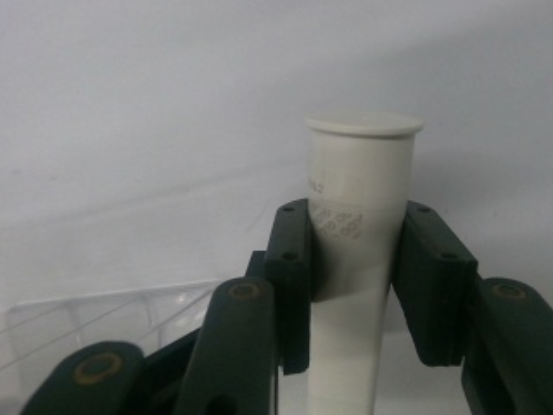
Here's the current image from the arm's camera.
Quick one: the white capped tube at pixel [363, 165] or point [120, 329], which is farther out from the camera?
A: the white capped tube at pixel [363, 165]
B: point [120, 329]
B
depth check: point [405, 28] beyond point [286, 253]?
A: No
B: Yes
B
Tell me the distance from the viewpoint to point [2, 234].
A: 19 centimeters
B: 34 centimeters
A
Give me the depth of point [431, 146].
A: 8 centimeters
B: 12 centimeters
B
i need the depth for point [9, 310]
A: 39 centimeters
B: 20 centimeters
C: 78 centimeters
B
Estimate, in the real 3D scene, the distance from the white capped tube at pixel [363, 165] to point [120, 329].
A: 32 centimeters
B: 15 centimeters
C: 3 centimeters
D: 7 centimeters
B
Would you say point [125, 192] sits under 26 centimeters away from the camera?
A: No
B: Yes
B
